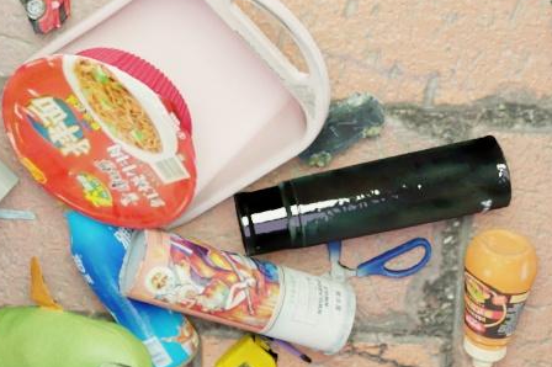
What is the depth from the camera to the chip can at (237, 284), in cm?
106.2
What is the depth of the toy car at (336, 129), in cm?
104.8
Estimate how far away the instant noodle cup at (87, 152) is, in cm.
100.0
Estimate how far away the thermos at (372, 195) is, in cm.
104.0
